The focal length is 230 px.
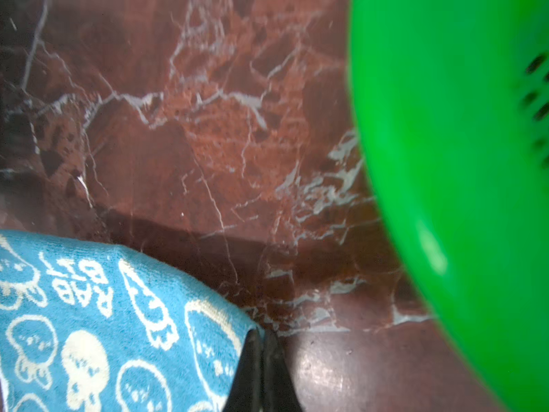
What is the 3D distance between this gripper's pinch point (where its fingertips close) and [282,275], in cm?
4.3

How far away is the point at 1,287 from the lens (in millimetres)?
175

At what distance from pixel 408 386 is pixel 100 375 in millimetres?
209

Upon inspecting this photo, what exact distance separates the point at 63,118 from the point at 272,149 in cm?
18.4

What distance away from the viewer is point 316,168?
0.413 ft

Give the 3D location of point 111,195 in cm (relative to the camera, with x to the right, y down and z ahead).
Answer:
(-12.4, -0.7, 16.8)

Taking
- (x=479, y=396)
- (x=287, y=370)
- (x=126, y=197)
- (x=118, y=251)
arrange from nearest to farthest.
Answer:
(x=287, y=370)
(x=479, y=396)
(x=118, y=251)
(x=126, y=197)

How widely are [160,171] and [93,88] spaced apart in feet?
0.29

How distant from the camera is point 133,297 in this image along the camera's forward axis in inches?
5.66

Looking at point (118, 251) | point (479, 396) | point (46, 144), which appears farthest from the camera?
point (46, 144)

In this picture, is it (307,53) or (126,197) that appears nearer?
(307,53)

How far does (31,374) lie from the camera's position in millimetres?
188

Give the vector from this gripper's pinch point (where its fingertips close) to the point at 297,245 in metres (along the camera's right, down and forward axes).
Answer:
(0.020, -0.030, 0.036)

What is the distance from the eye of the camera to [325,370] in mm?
128

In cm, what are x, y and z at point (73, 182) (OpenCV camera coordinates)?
(-16.6, -1.8, 17.9)

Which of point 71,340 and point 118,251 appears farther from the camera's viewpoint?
point 71,340

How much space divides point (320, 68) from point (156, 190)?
125 mm

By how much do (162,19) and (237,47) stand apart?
0.06m

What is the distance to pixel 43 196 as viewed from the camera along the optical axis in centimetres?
19.1

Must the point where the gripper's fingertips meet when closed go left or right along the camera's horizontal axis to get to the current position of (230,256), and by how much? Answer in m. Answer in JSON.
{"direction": "left", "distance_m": 0.020}

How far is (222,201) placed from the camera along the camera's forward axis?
142mm

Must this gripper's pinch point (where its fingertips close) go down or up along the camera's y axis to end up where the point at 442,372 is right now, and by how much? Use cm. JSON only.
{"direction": "down", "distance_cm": 2.1}

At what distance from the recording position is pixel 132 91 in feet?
0.52

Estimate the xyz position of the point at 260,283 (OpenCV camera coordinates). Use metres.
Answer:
(-0.009, 0.043, 0.137)

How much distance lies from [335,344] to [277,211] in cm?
7.3

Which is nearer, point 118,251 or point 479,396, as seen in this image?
point 479,396

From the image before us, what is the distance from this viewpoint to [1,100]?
8.03 inches
